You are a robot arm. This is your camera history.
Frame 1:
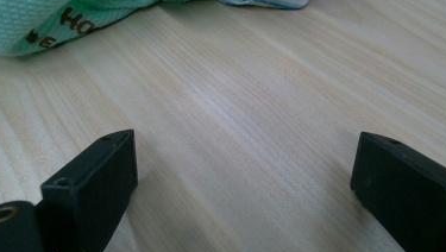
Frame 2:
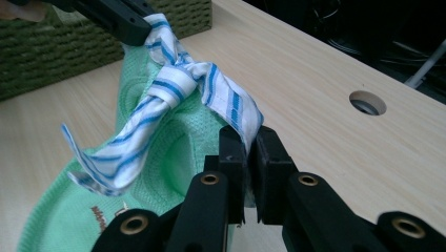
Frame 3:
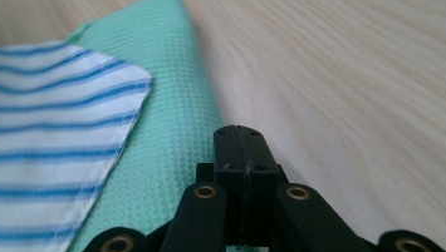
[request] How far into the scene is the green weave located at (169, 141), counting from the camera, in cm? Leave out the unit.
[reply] 9.5
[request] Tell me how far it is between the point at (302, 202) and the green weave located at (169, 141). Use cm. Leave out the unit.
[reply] 4.9
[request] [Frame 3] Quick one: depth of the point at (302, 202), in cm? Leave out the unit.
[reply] 6.5
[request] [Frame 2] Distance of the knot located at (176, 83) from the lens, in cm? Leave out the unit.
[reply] 9.8
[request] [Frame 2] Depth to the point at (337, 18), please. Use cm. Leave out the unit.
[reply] 145.5
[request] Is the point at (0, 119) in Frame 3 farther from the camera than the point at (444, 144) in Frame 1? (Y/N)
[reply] Y
